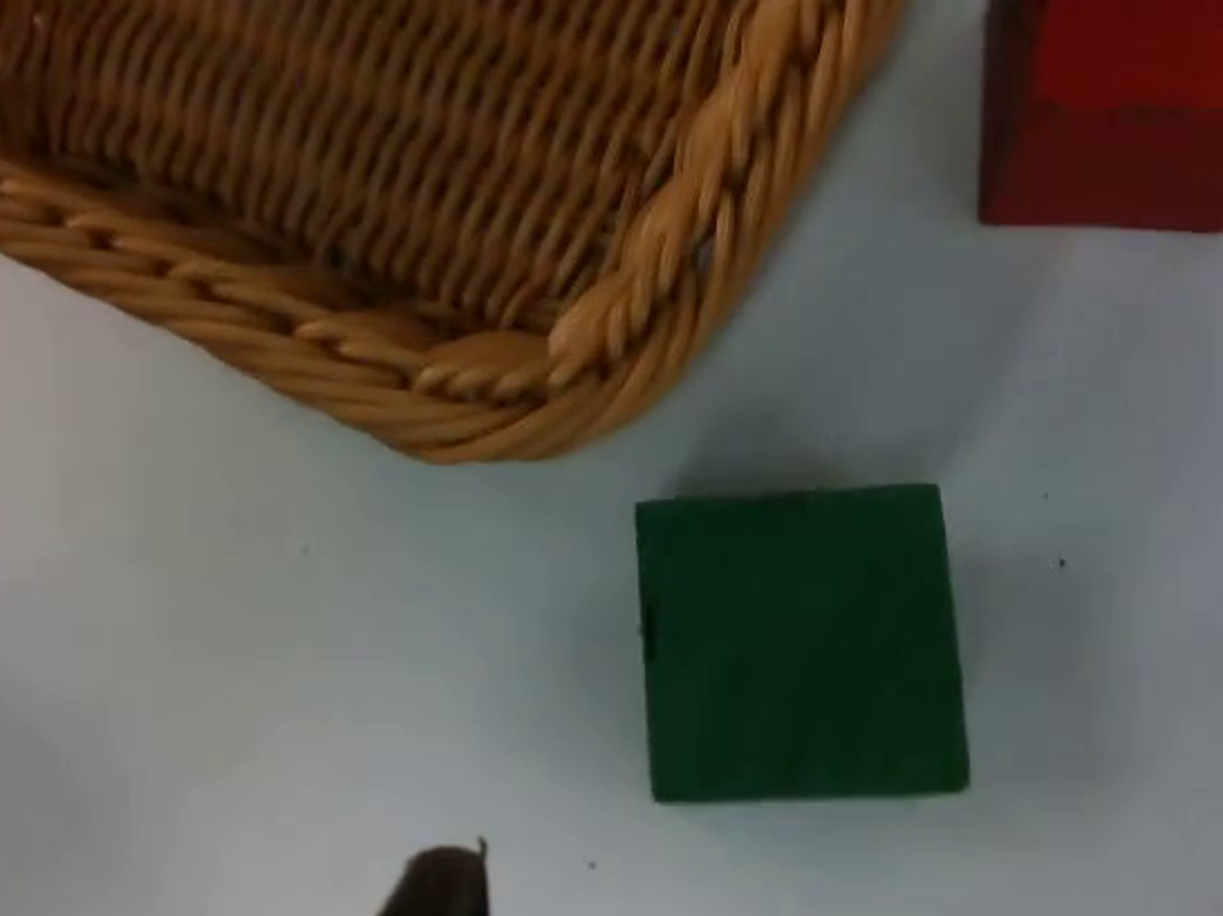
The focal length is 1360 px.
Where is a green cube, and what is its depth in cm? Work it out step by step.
Pixel: (798, 614)
Edge pixels: (646, 656), (955, 637)
Size in pixels = √((955 - 646)² + (656 - 637)²) = 310 px
Actual size ≈ 4.8 cm
Distance = focal length · actual size / size in pixels = 1360 · 4.8 / 310 = 21.1 cm
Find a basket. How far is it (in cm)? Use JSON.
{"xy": [464, 222], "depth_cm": 27.5}
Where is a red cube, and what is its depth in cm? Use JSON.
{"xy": [1121, 101], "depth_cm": 22.6}
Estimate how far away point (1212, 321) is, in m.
0.266
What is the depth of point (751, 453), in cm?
27.2
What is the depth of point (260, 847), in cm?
26.8
